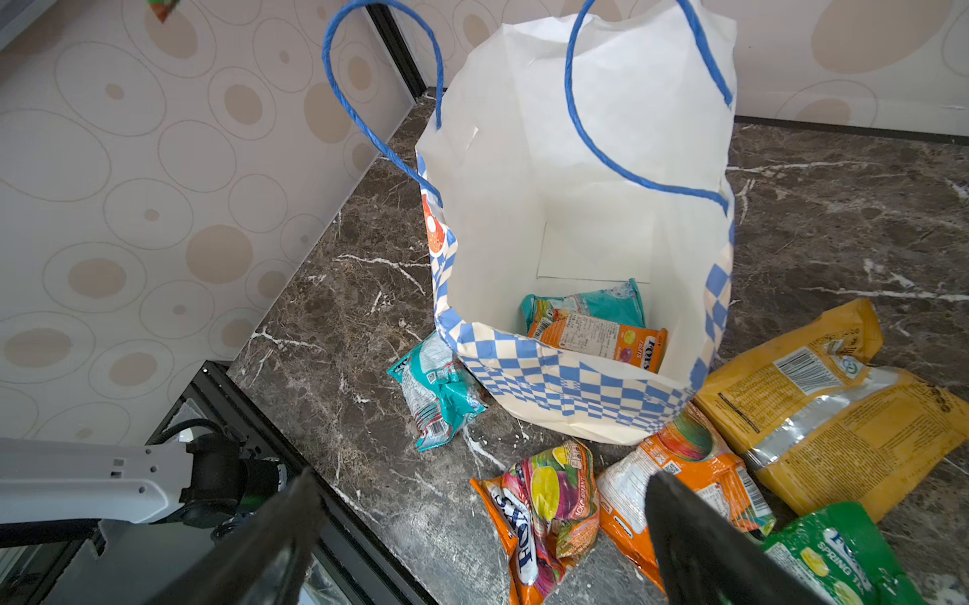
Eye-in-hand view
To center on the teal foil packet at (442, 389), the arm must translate left.
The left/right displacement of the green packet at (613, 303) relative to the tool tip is 162 mm to the right.
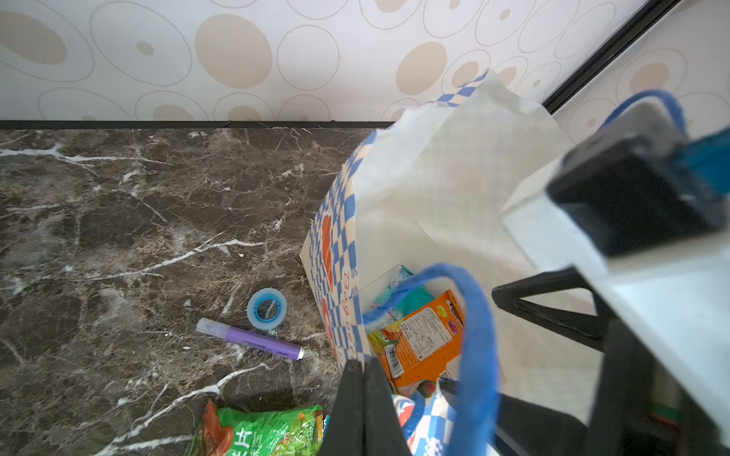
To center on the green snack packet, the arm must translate left.
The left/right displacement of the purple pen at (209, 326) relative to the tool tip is 189 mm to the left.
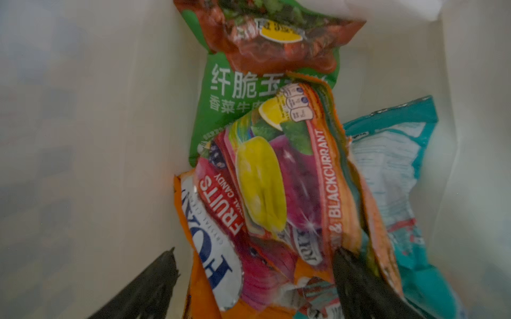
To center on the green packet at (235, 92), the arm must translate left.
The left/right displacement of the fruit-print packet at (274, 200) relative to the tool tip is 9 mm to the right.
